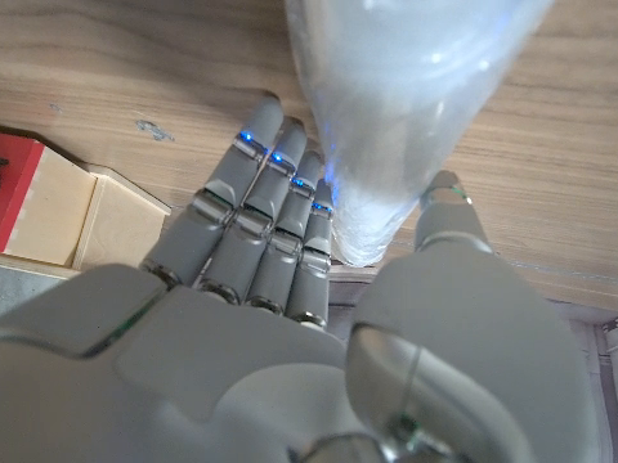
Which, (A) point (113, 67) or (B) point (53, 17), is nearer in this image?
(B) point (53, 17)

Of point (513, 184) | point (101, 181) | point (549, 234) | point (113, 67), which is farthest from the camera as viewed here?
point (101, 181)

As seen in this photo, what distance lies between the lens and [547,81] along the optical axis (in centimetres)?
9.9

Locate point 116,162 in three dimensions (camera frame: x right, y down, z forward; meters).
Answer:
(-0.183, -0.060, 0.275)

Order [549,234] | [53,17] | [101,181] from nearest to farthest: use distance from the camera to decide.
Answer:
[53,17]
[549,234]
[101,181]

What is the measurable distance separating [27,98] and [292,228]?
0.661 ft

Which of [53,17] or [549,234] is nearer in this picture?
[53,17]

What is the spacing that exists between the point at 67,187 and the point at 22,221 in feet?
0.165

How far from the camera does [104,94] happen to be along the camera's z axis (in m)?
0.164

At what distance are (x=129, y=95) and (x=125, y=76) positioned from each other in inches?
0.73

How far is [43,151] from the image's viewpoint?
0.250 metres

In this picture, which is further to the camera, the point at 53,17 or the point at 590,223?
the point at 590,223

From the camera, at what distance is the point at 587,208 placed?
0.175 m

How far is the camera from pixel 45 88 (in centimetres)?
16.9

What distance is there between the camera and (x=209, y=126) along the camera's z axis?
175 mm

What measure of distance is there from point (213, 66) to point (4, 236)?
0.241 m

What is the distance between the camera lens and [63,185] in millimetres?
279

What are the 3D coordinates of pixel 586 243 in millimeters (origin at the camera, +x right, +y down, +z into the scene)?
(225, 9, 231)

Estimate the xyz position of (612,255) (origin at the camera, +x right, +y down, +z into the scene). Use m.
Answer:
(0.258, 0.019, 0.242)

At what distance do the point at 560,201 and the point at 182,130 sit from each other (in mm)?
239

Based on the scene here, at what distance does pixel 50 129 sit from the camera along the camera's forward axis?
227 millimetres

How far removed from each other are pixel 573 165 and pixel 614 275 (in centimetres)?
26.2

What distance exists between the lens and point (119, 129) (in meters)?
0.204
